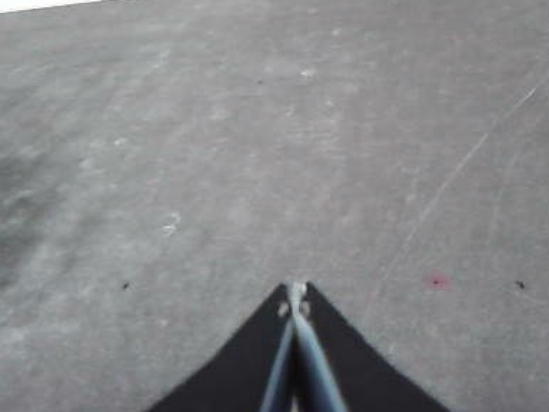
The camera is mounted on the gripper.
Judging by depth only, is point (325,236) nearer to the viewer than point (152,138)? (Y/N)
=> Y.
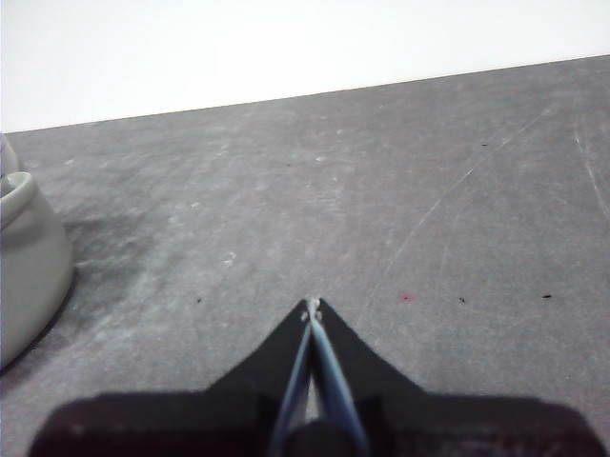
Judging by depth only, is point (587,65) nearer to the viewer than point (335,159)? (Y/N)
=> N.
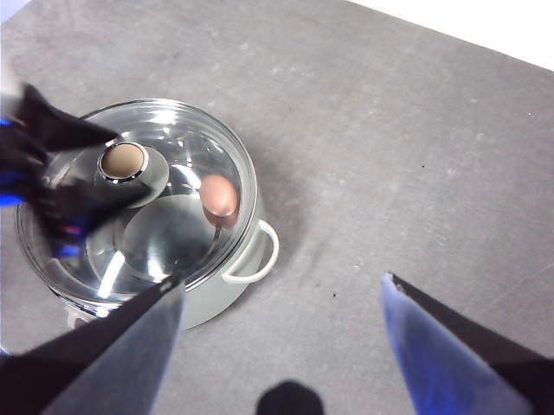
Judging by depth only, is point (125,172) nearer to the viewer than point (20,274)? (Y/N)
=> Y.
